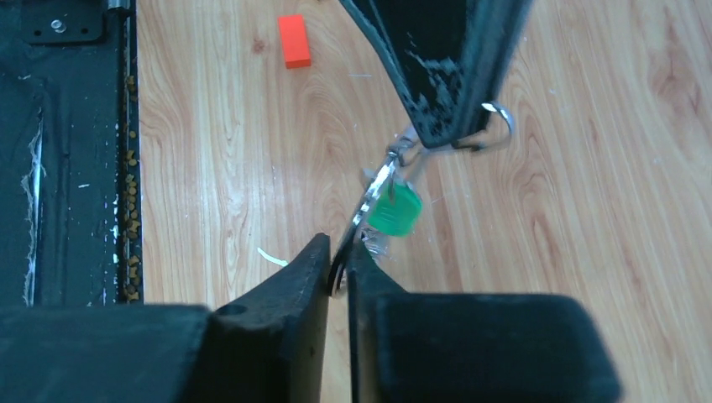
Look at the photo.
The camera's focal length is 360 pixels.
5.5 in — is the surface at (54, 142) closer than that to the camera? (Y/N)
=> N
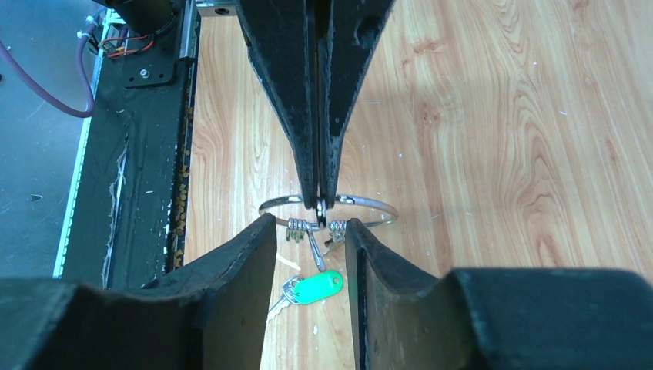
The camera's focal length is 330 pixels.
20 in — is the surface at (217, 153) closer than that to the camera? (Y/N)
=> Y
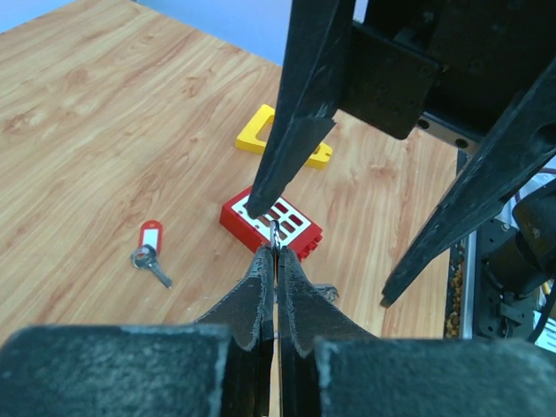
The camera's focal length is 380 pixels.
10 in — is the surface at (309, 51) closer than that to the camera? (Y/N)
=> Y
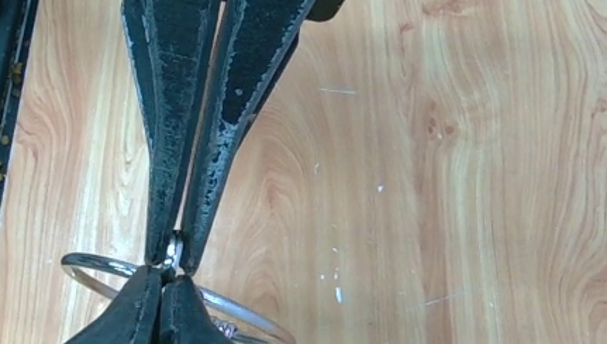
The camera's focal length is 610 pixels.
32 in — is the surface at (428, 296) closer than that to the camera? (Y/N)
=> Y
